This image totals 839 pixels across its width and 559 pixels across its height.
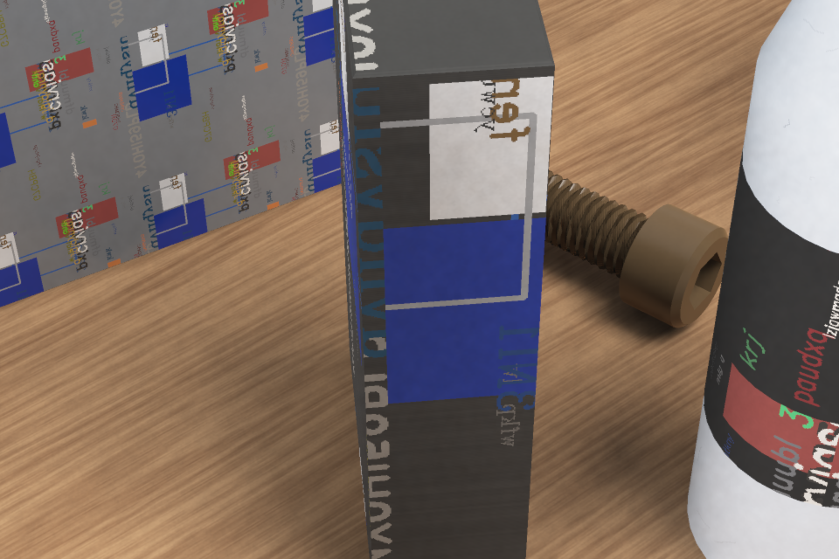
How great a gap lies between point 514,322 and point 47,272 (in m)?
0.189

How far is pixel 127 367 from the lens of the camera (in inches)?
18.79

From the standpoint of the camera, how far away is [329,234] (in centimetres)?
51.7

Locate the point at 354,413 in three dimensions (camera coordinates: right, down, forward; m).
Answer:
(-0.018, 0.036, 0.464)

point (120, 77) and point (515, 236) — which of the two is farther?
point (120, 77)

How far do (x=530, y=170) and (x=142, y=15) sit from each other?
0.168 meters

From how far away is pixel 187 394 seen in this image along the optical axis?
1.541 ft

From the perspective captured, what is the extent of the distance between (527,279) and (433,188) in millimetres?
33

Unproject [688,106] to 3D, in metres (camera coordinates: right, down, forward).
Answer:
(0.088, -0.057, 0.562)

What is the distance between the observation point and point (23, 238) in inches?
19.01

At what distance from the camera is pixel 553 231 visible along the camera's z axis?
1.623 feet

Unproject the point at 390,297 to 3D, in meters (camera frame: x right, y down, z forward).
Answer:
(-0.006, 0.004, 0.348)

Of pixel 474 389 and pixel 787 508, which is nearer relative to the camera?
pixel 474 389

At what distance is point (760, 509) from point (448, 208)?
0.120 m

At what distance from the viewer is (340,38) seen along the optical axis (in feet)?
1.188

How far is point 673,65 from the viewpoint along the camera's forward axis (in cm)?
57.9

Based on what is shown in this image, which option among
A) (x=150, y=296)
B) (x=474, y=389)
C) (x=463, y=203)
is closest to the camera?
(x=463, y=203)

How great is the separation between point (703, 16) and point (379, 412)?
0.922ft

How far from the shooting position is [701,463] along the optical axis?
16.42 inches

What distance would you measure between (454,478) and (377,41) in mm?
116

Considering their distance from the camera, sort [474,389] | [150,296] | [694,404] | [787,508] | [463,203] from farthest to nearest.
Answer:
[150,296] > [694,404] > [787,508] > [474,389] > [463,203]

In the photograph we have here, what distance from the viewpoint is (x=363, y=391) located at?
1.248 ft
